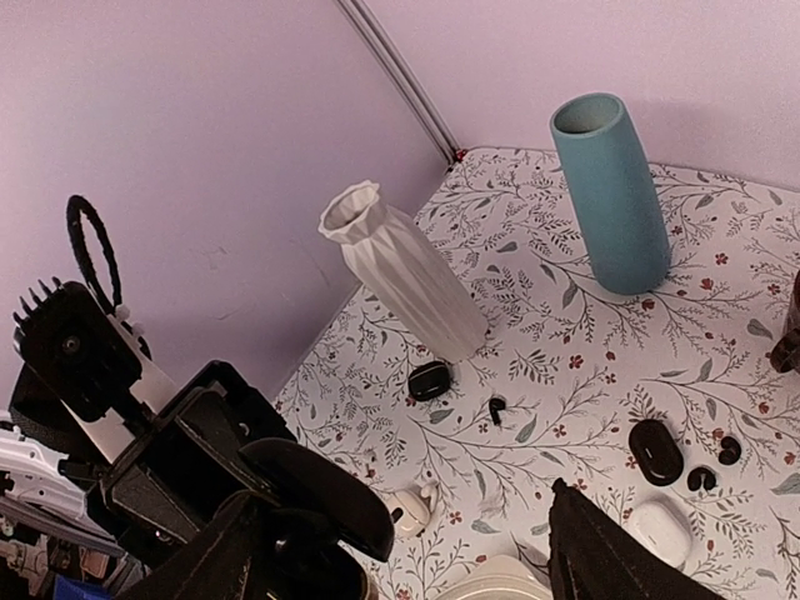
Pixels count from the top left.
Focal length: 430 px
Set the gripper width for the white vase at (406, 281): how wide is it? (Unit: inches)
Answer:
3.1 inches.
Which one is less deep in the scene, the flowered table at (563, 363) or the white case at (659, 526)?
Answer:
The white case.
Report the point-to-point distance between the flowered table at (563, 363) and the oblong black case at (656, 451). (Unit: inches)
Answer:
6.0 inches.
